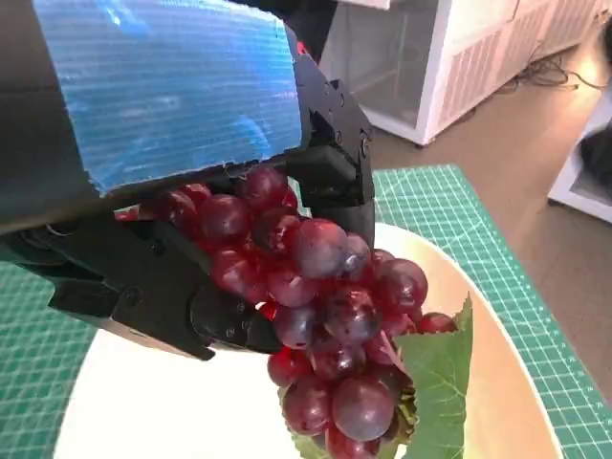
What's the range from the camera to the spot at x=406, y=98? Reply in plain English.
It's about 173.7cm away.
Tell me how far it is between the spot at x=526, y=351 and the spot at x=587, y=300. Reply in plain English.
About 111.1cm.
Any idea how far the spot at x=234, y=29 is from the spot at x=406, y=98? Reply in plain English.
I get 183.7cm.
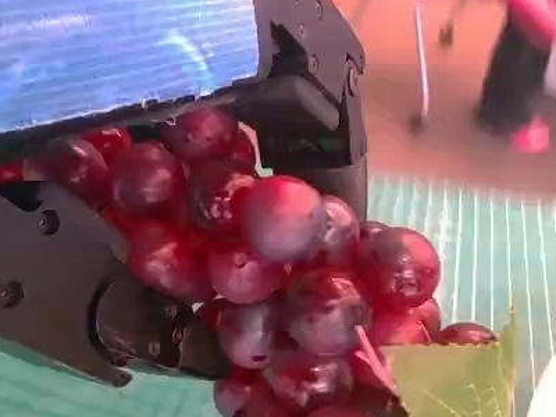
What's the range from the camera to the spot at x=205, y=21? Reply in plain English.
It's about 6.9cm away.
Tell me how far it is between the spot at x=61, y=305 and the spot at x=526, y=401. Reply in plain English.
About 25.3cm.
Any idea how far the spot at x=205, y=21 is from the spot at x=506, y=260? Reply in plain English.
I get 31.5cm.
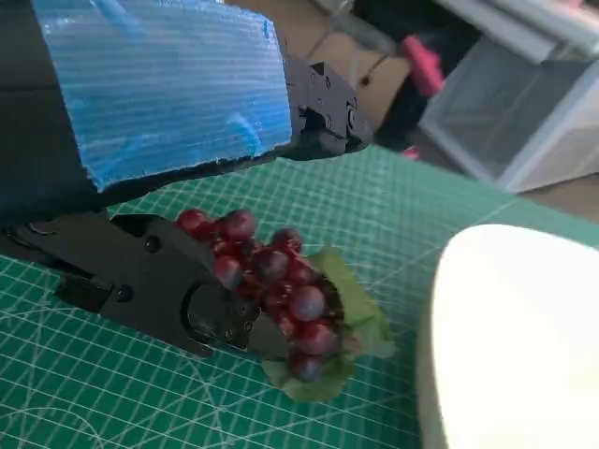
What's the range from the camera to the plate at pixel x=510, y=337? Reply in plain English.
It's about 26.1cm away.
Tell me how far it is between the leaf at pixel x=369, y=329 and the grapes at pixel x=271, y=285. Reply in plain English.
About 5.6cm.
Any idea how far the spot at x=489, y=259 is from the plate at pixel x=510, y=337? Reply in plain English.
I get 5.7cm.
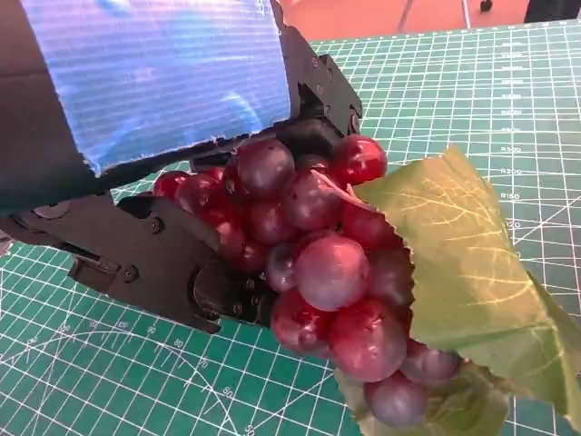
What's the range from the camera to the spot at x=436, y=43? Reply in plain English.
It's about 26.2cm away.
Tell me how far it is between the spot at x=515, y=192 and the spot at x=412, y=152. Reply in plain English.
About 5.3cm.
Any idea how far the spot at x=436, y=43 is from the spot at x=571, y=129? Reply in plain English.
I get 12.6cm.
